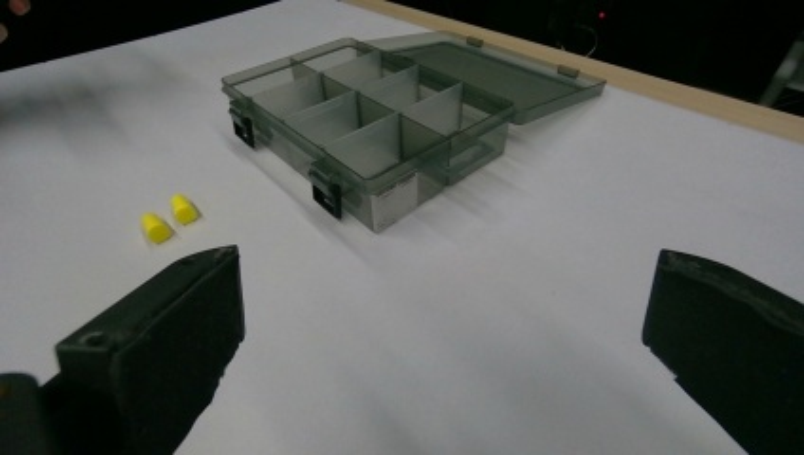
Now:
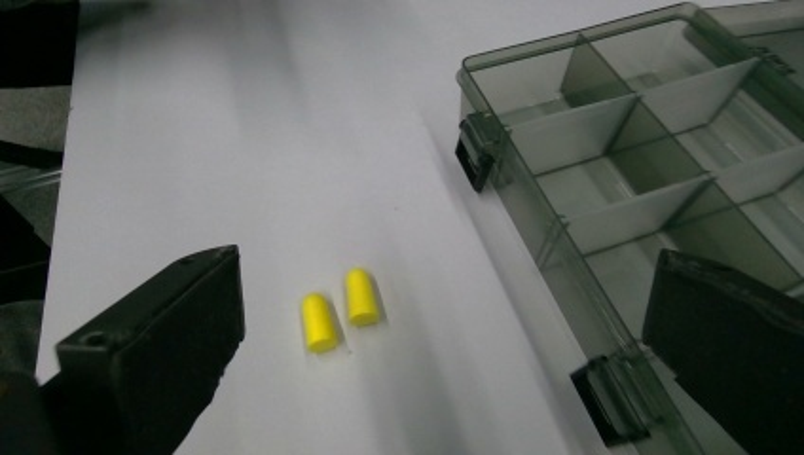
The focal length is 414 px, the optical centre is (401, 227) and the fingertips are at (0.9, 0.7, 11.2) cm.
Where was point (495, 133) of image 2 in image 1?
[245, 103]
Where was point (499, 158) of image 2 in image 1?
[253, 117]
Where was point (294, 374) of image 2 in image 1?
[141, 256]
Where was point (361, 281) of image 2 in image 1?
[180, 199]
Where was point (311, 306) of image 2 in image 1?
[147, 218]
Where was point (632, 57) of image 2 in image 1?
[335, 71]
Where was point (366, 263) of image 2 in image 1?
[182, 192]
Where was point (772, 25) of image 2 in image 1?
[409, 46]
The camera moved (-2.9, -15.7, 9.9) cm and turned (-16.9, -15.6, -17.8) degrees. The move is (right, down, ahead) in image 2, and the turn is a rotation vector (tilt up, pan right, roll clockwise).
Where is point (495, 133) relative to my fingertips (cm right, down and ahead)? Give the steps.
Match in image 1: (245, 103)
Lens distortion: small
Corrected for the turn = (245, 103) rotated by (16.9, 15.6, 17.8) degrees = (418, -66)
Shift in y = -66 - 133 = -199 px
Pixels from centre = -66 - 227 = -293 px
Depth = (focal length × move down - pixels from centre × move ahead) / shift = (414 × (-15.7) - (-293) × 9.9) / (-199) = (-6499.8 - (-2900.7)) / (-199) = -3599.1 / (-199) = 18.1 cm
Right of the camera = (x - centre x) × depth / focal length = (495 - 401) × 18.1 / 414 = 4.1 cm
Down from the camera = (y - centre y) × depth / focal length = (133 - 227) × 18.1 / 414 = -4.1 cm
From the fingertips = (right, down, depth) - fingertips = (4.1, -4.1, 18.1) - (0.9, 0.7, 11.2) = (3.2, -4.8, 6.9) cm
Between the fingers? no
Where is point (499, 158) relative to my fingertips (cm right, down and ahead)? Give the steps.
Match in image 1: (253, 117)
Lens distortion: small
Corrected for the turn = (253, 117) rotated by (16.9, 15.6, 17.8) degrees = (422, -47)
Shift in y = -47 - 158 = -205 px
Pixels from centre = -47 - 227 = -274 px
Depth = (focal length × move down - pixels from centre × move ahead) / shift = (414 × (-15.7) - (-274) × 9.9) / (-205) = (-6499.8 - (-2712.6)) / (-205) = -3787.2 / (-205) = 18.5 cm
Right of the camera = (x - centre x) × depth / focal length = (499 - 401) × 18.5 / 414 = 4.4 cm
Down from the camera = (y - centre y) × depth / focal length = (158 - 227) × 18.5 / 414 = -3.1 cm
From the fingertips = (right, down, depth) - fingertips = (4.4, -3.1, 18.5) - (0.9, 0.7, 11.2) = (3.5, -3.8, 7.3) cm
Between the fingers? no
